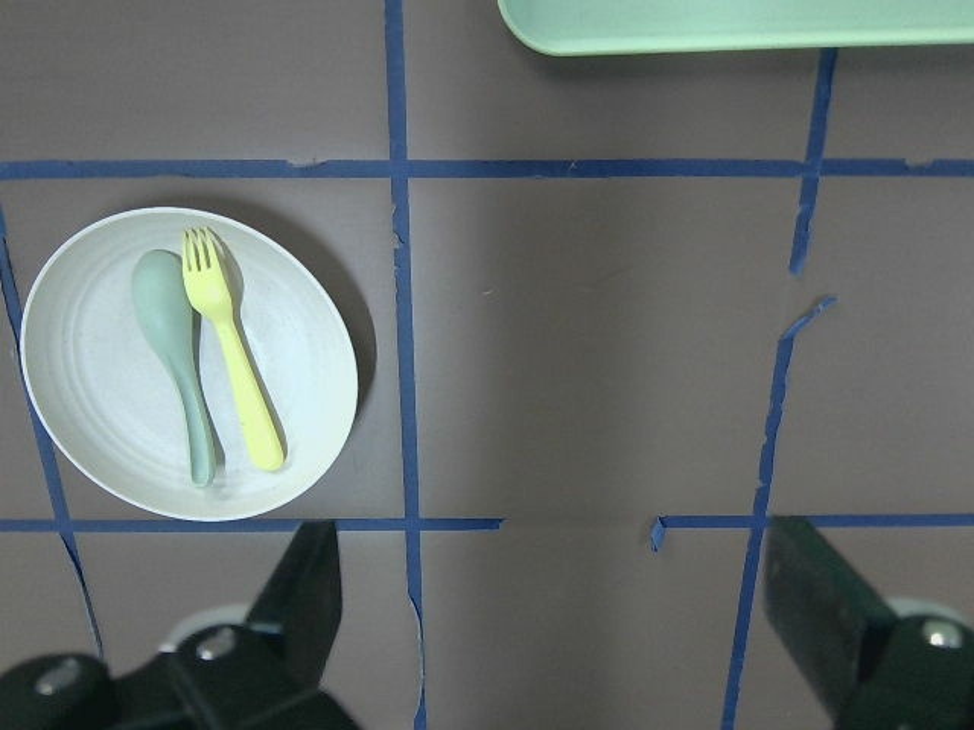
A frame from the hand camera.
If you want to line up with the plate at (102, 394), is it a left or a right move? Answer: left
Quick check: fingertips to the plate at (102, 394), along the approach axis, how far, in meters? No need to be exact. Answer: 0.28 meters
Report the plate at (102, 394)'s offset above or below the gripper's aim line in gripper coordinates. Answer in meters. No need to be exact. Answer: 0.04 meters down
